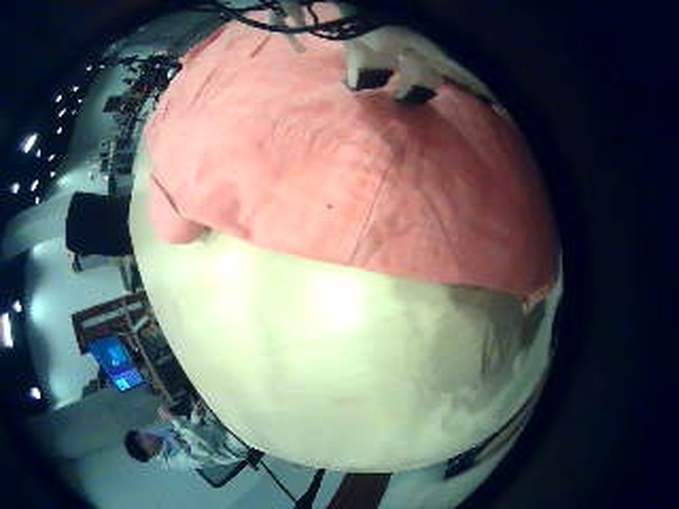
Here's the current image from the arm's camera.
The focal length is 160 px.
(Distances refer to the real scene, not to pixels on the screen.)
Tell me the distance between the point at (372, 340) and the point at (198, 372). around 30.7cm
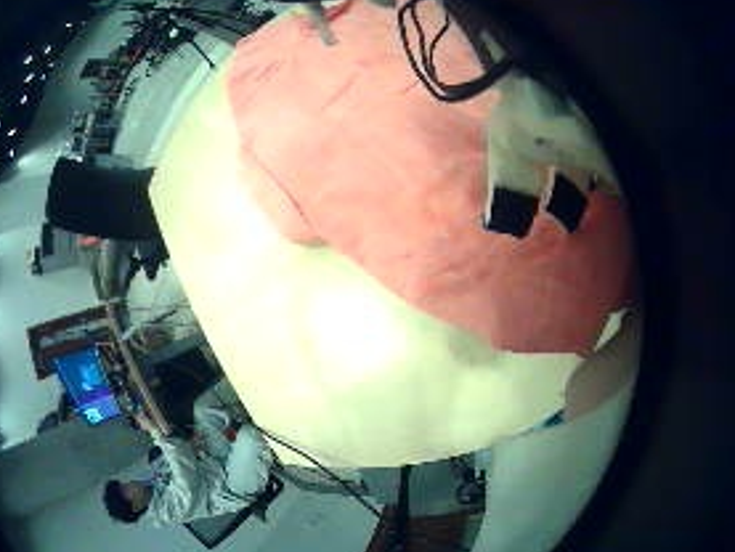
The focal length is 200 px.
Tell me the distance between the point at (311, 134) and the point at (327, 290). around 16.7cm
